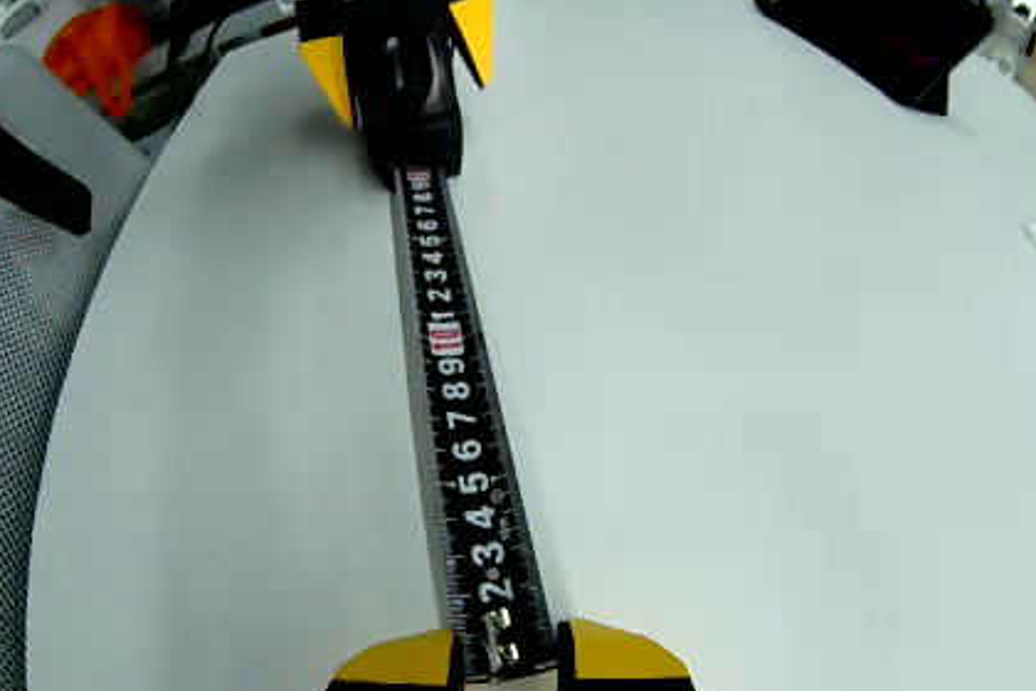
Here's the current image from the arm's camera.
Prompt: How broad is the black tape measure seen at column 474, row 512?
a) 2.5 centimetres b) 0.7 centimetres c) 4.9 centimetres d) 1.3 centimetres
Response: a

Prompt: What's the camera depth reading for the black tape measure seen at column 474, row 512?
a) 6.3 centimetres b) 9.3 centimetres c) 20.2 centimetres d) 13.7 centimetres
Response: d

